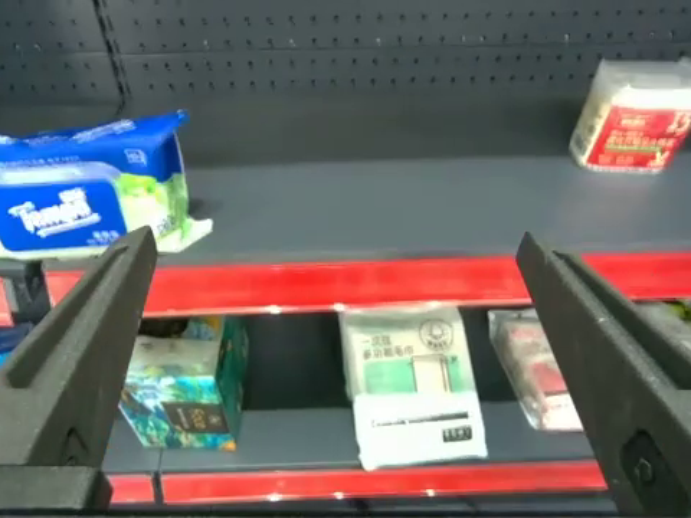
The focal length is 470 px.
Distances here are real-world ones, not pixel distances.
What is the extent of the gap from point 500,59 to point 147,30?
1.386 ft

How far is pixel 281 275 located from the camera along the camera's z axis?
37.4 cm

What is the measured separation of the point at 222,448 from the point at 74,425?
0.659 metres

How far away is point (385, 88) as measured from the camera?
0.602 metres

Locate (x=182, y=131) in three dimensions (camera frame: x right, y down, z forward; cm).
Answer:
(-18.5, -14.4, 52.4)

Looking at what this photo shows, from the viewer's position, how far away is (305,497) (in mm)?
691

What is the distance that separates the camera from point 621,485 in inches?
3.61

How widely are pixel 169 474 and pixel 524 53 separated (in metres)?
0.726

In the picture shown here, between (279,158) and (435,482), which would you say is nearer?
(279,158)

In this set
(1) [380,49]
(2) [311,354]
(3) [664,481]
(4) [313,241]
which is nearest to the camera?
(3) [664,481]

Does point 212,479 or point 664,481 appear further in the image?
point 212,479

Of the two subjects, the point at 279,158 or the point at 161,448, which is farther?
the point at 161,448

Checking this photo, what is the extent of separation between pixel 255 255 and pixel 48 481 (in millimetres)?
313

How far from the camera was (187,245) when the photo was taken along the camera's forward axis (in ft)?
1.233

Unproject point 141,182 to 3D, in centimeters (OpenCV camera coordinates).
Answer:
(-14.6, -5.5, 32.8)

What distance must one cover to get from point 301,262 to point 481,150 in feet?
0.806

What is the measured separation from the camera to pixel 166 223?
353 millimetres

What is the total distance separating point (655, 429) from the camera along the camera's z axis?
0.082 metres

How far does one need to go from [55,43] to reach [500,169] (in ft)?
1.722

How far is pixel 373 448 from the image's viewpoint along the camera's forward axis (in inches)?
25.58

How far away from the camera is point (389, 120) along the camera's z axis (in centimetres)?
54.9

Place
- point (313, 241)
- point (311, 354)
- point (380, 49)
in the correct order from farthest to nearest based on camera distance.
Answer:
point (311, 354)
point (380, 49)
point (313, 241)

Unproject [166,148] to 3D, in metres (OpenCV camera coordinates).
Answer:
(-0.128, -0.079, 0.328)
